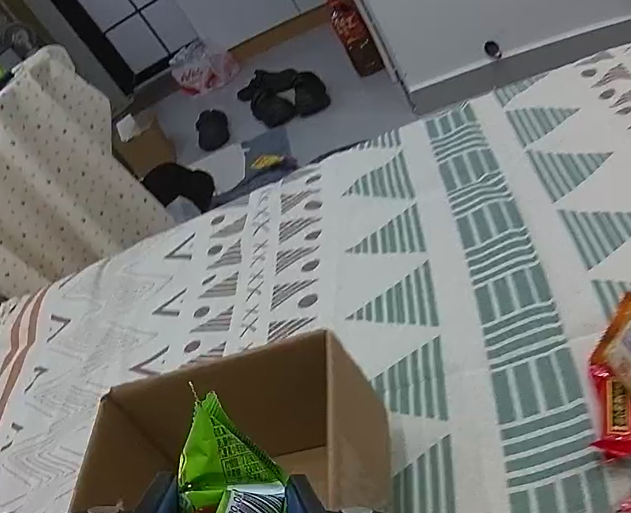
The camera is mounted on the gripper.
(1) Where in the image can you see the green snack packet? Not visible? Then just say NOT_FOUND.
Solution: (x=228, y=495)
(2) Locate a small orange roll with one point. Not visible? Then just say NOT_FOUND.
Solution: NOT_FOUND
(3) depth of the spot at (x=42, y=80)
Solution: ~889 millimeters
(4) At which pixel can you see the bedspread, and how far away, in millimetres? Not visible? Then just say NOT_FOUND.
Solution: (x=523, y=212), 434 millimeters
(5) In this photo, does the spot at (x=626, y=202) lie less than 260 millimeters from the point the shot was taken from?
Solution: no
